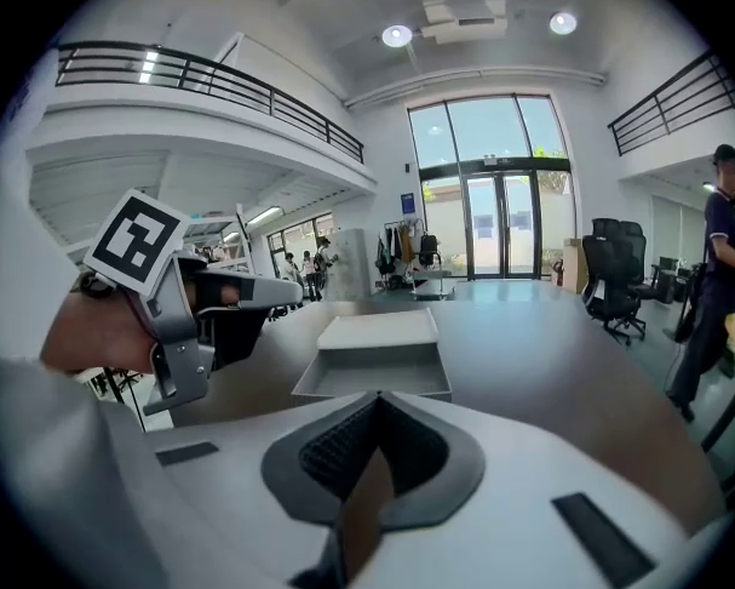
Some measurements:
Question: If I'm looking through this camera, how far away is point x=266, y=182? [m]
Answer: Approximately 3.02 m.

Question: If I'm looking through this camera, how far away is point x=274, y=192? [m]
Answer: Approximately 3.14 m.

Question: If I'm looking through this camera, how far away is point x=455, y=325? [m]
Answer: Approximately 0.50 m.

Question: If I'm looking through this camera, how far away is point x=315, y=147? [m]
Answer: Approximately 2.33 m.

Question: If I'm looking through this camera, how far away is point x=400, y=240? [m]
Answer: Approximately 3.98 m.

